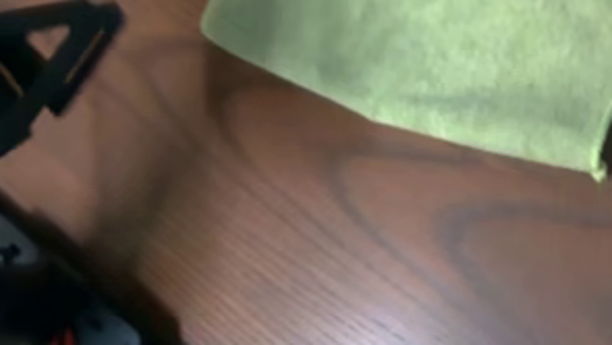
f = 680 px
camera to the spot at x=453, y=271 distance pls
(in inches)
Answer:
roughly 15.3 in
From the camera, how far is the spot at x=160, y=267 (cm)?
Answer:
roughly 50.4 cm
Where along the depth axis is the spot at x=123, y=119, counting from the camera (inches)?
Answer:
roughly 21.8 in
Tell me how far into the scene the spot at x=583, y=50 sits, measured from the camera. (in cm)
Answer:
roughly 37.3 cm
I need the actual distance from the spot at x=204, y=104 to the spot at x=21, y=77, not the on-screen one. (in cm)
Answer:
roughly 18.8 cm
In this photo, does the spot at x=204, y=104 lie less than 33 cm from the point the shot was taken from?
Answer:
no
